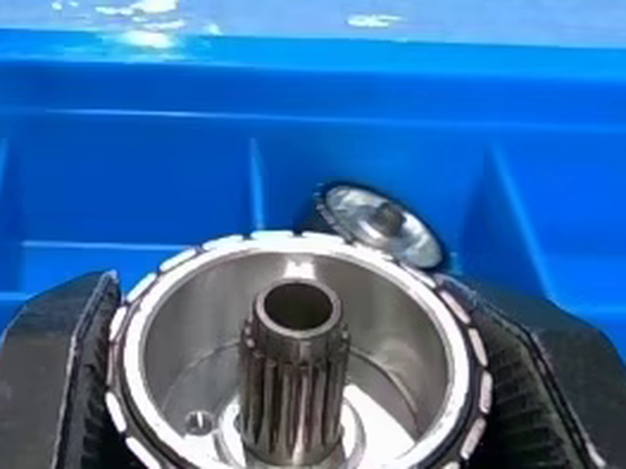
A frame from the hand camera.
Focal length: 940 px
Which object has the greater depth, the spot at pixel x=36, y=351 or the spot at pixel x=531, y=134?

The spot at pixel x=531, y=134

Which object has the greater depth, the spot at pixel x=481, y=229 or the metal roller seen at x=293, y=439?

The spot at pixel x=481, y=229

Which object has the greater depth, the spot at pixel x=291, y=305 or the spot at pixel x=489, y=74?

The spot at pixel x=489, y=74

Which object has the greater depth, the spot at pixel x=129, y=405 or the spot at pixel x=141, y=120?

The spot at pixel x=141, y=120

what is distance between the metal roller seen at x=293, y=439 and the spot at pixel x=481, y=229

13cm

